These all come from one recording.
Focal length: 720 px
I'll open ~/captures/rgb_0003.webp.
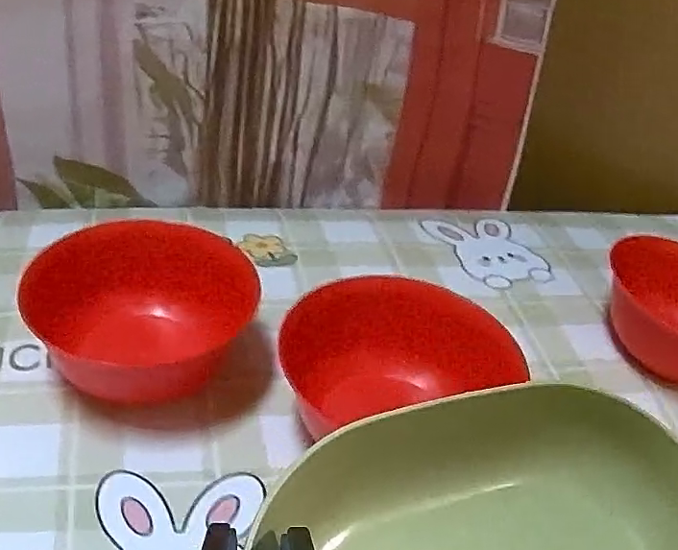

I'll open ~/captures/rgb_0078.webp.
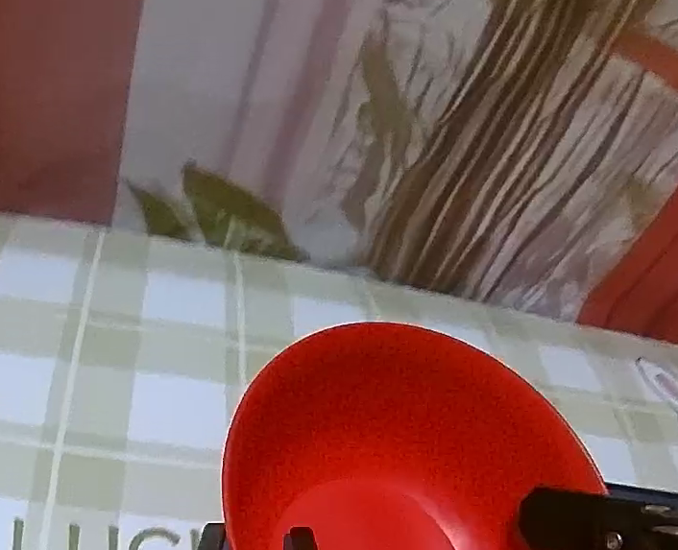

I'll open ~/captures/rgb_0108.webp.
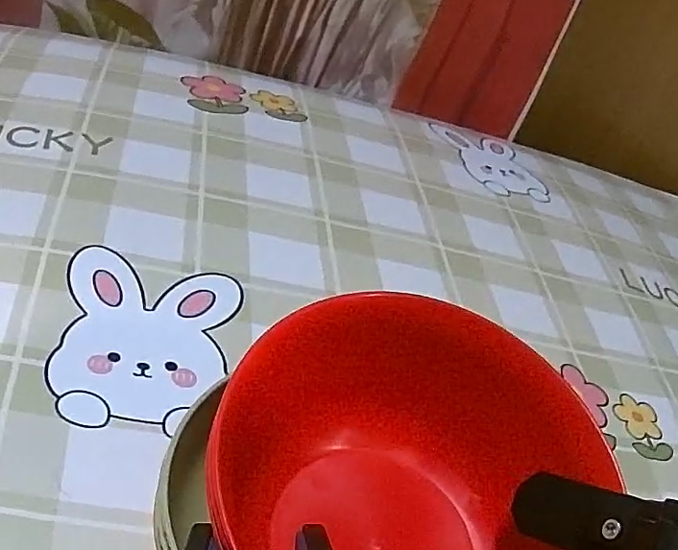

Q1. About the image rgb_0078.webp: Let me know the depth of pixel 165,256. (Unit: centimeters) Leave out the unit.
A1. 31.1

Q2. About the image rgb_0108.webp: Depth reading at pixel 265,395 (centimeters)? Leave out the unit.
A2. 17.5

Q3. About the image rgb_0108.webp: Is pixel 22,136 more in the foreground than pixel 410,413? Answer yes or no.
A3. No

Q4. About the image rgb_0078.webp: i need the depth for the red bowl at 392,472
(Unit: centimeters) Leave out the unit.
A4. 21.0

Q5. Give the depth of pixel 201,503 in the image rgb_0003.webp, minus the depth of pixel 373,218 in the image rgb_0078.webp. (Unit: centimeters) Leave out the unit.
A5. -8.7

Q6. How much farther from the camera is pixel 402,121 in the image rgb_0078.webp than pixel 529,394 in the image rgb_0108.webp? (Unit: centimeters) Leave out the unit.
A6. 11.9

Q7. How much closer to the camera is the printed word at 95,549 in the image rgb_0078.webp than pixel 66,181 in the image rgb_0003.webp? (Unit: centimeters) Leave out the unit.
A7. 29.4

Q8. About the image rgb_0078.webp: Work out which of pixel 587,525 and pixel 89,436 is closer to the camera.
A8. pixel 587,525

